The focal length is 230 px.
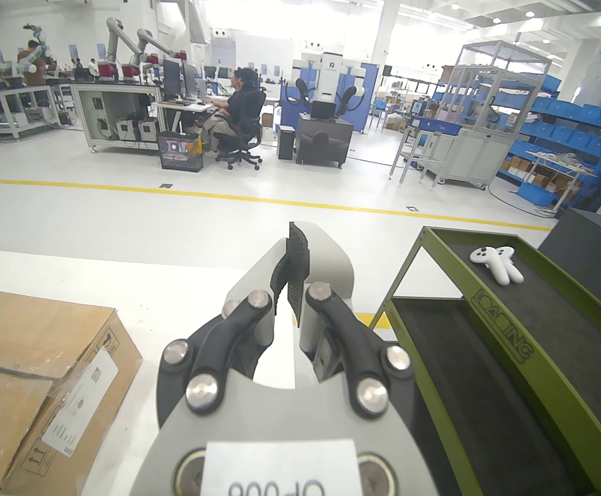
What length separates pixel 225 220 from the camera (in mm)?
1502

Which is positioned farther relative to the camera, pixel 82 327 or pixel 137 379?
pixel 137 379

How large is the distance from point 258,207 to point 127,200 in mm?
917

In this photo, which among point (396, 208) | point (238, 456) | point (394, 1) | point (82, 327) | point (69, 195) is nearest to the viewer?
point (238, 456)

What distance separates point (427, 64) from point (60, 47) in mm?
6029

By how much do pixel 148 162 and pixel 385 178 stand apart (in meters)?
2.52

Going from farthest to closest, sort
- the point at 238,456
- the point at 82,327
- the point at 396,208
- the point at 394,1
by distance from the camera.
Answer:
the point at 394,1 → the point at 396,208 → the point at 82,327 → the point at 238,456

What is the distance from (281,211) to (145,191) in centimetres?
105.0

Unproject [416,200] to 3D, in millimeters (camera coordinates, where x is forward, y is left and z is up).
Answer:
(2231, -1261, 413)

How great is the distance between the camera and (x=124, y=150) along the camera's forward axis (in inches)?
92.21

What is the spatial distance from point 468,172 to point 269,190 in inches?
97.00

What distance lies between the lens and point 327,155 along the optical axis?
259.9 centimetres

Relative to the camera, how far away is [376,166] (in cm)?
283.7

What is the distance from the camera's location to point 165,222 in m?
1.40

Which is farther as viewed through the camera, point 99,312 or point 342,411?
point 99,312

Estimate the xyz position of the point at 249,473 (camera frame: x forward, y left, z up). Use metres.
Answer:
(0.044, 0.009, -0.049)

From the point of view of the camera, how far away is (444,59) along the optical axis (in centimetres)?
381.9

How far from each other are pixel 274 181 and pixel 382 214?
1031 mm

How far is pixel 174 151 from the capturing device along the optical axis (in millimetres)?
2032

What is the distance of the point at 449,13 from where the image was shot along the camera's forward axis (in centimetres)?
319.0

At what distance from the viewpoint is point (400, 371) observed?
0.07 m

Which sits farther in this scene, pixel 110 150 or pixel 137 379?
pixel 110 150

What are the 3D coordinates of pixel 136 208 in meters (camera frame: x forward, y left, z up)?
(1.483, 1.039, 0.216)
